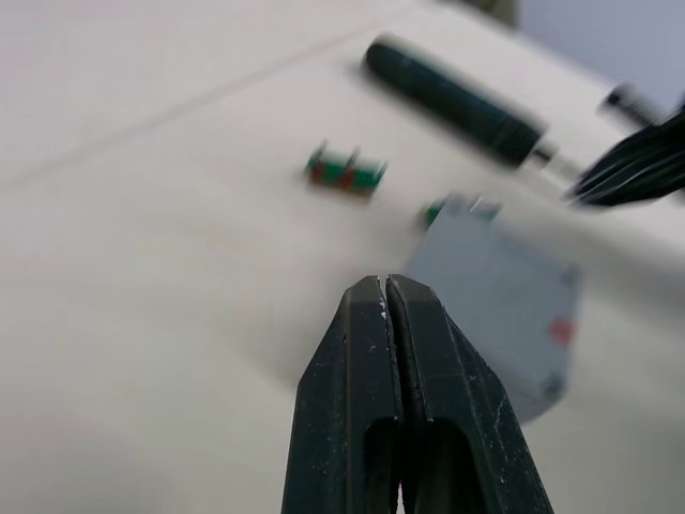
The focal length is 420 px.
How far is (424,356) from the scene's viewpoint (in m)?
0.064

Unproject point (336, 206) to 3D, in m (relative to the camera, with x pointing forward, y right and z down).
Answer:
(0.252, -0.003, -0.030)

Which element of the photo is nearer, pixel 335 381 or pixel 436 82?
pixel 335 381

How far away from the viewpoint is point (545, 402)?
0.502ft

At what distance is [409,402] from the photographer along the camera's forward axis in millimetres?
61

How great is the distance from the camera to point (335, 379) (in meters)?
0.064

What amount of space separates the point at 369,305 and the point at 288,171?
0.197 m

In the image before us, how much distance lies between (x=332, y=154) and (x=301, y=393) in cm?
23.8

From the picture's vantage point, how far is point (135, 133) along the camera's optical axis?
24.3cm

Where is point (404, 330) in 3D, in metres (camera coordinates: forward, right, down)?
(0.070, 0.010, 0.012)

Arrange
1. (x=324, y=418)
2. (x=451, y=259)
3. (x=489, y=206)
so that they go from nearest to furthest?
(x=324, y=418) → (x=451, y=259) → (x=489, y=206)

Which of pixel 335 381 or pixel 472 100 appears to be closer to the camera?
pixel 335 381

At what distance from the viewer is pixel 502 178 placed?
0.330 meters

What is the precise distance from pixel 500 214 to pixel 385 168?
3.41 inches

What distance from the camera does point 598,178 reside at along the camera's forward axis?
0.709 feet

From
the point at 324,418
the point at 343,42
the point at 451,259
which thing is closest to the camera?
the point at 324,418

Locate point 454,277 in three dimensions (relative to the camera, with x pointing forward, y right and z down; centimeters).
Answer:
(16.7, 4.5, 0.8)

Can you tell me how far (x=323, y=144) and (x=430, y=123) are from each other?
11.5 centimetres

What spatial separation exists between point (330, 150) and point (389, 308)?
0.732 ft

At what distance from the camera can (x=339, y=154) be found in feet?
0.938

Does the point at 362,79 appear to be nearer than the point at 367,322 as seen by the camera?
No

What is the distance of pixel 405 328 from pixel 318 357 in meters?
0.015

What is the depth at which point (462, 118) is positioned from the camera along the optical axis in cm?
33.9
